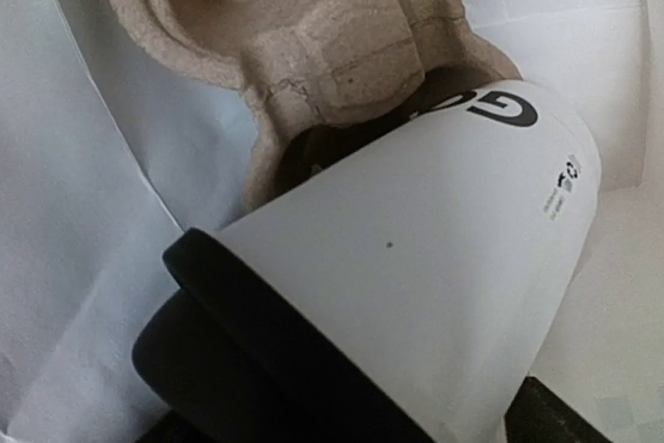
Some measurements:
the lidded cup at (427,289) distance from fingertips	4.5 cm
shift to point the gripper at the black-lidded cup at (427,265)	1.0 cm right, then 4.6 cm up
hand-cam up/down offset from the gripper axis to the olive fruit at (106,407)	not found
